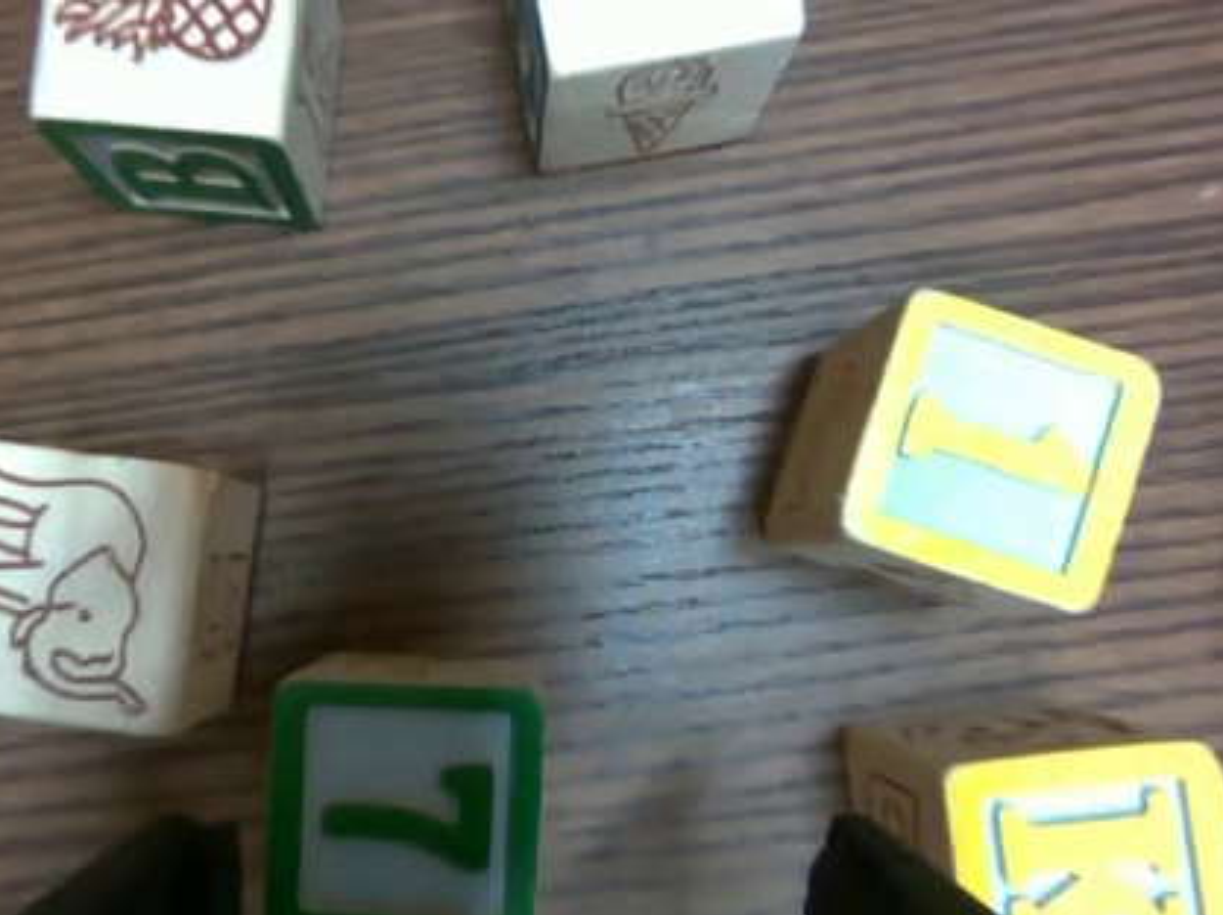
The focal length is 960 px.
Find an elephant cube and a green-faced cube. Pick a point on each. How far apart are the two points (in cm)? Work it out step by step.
Elephant cube: at (77, 576), depth: about 10.6 cm
Green-faced cube: at (403, 805), depth: about 10.3 cm
Offset in the image plane: about 4.4 cm
Depth offset = 10.6 - 10.3 = 0.3 cm
Straight-line distance = sqrt(offset in the image plane^2 + depth offset^2) = sqrt(4.4^2 + 0.3^2) = 4.4 cm
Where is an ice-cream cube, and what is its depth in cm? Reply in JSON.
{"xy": [655, 71], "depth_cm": 11.2}
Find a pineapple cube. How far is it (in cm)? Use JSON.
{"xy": [186, 107], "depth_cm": 10.9}
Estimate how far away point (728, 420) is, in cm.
13.7
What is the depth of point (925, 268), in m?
0.138
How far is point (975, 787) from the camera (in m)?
0.103
